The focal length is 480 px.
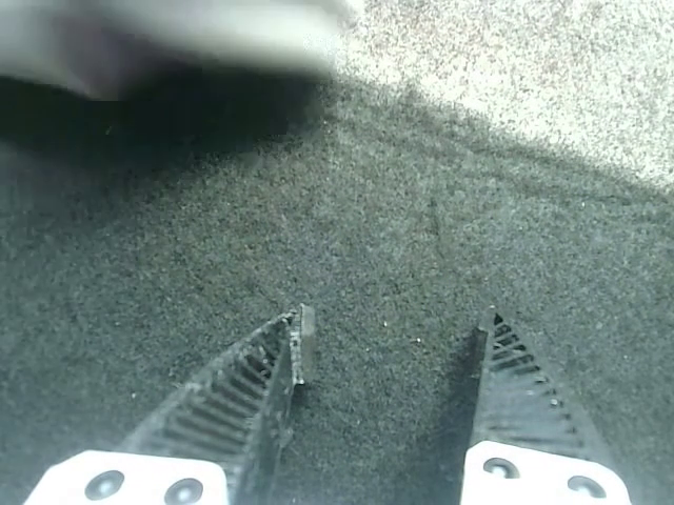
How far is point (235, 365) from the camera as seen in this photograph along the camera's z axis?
10.5cm

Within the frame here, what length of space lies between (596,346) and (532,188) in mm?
47

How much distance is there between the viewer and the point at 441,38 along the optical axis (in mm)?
150

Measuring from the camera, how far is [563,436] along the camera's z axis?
0.08 m

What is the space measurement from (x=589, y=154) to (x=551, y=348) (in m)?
0.06

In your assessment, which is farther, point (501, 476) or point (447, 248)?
point (447, 248)

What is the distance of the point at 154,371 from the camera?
0.14m

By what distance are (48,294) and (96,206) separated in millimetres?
29

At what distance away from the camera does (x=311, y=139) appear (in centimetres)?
14.6

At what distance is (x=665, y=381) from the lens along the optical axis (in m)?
0.13

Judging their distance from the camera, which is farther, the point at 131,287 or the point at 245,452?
the point at 131,287

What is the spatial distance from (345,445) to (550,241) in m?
0.08

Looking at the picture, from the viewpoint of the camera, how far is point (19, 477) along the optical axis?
0.437 ft

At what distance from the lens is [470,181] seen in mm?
142

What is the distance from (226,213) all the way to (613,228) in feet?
0.37

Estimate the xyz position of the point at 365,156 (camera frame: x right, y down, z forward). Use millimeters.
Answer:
(10, -27, 145)

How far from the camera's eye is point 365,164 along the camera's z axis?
0.14 m

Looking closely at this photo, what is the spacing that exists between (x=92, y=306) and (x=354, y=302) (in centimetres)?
7.7

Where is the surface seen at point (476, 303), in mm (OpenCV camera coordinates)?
(41, 17, 136)

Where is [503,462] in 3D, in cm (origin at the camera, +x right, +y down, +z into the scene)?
(2.7, 3.5, 7.7)
